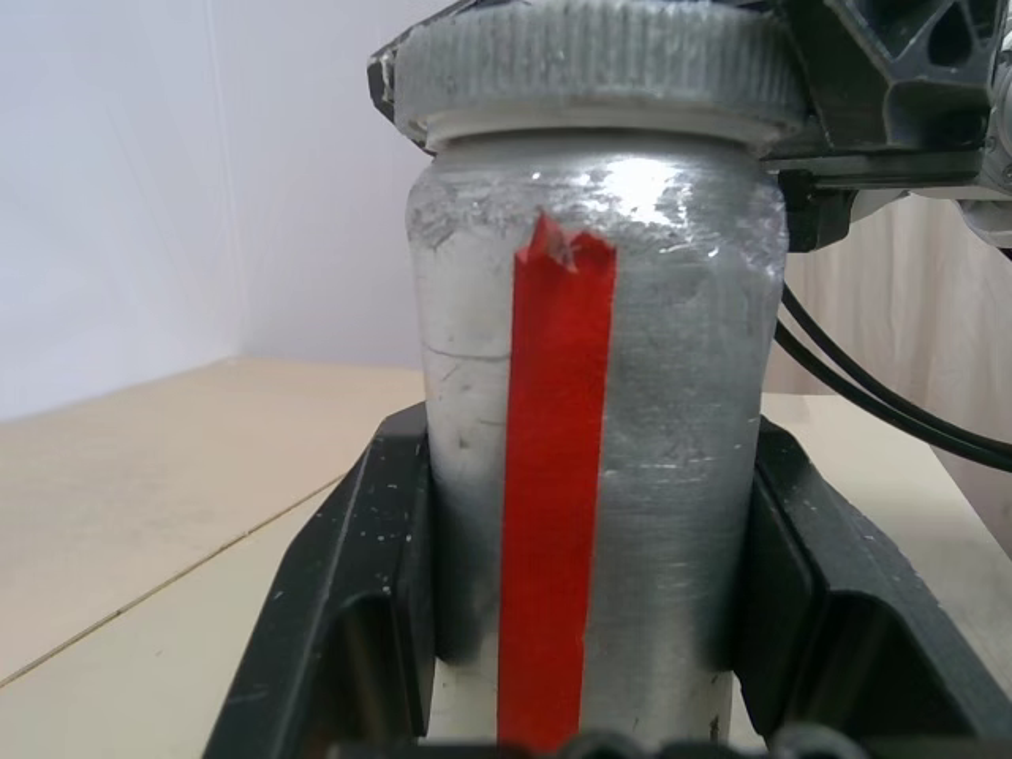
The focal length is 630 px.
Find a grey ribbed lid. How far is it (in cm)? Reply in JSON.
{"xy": [626, 64], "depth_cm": 5.4}
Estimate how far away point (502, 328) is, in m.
0.06
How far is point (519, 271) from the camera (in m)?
0.06
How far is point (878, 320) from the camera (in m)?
0.87
